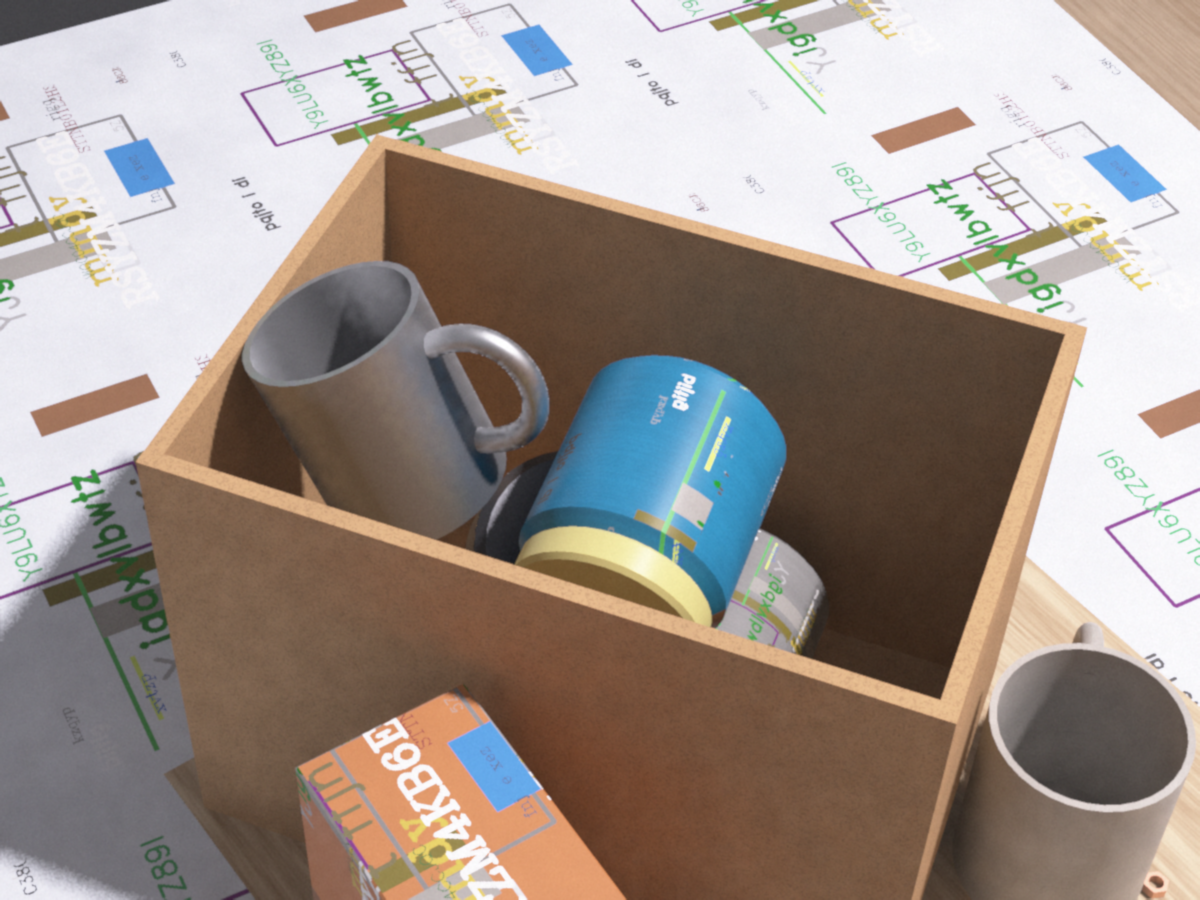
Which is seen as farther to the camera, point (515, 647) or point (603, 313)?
point (603, 313)

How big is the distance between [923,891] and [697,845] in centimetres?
14.2

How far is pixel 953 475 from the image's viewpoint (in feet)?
2.90

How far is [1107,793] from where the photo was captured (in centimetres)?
91.5

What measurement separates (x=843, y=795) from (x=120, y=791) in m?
0.35

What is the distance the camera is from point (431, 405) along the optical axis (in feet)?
2.56

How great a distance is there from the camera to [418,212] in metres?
0.89

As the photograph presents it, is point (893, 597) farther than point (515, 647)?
Yes

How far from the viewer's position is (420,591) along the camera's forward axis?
0.74 meters

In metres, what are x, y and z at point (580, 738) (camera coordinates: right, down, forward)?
(-0.007, 0.105, 0.770)

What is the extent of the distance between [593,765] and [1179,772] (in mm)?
231

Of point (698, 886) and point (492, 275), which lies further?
point (492, 275)

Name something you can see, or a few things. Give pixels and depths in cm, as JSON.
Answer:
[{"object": "nut", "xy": [1157, 879], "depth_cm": 89.8}]

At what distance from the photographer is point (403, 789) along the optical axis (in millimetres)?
728

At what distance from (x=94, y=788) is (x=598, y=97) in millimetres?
537

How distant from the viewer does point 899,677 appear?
966 mm

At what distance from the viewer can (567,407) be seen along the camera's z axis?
0.94m

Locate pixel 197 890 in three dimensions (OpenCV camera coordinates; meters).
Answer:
(-0.168, 0.184, 0.886)
